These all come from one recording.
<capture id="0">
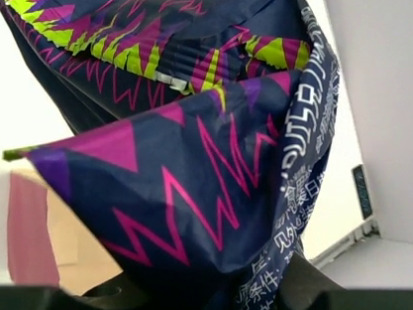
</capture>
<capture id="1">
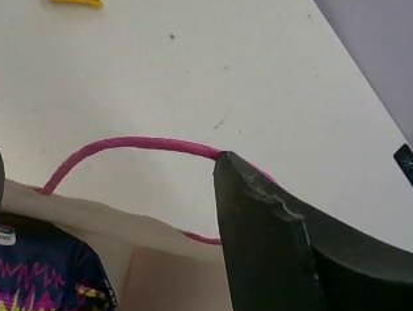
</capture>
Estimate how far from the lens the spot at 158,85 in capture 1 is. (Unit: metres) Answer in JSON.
{"value_m": 0.556}
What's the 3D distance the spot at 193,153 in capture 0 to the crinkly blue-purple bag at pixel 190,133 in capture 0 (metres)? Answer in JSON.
{"value_m": 0.003}
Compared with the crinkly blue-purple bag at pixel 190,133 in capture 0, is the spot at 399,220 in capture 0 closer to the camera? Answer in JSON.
{"value": false}
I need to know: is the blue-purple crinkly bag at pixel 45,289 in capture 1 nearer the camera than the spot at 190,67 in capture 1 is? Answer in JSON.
{"value": true}
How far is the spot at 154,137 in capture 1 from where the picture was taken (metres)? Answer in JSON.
{"value_m": 0.542}
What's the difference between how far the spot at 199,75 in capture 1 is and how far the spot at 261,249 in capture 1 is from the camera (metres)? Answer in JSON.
{"value_m": 0.481}
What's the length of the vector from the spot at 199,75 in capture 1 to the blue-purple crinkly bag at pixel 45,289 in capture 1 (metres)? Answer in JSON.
{"value_m": 0.346}
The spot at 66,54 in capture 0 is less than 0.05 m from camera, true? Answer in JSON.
{"value": false}
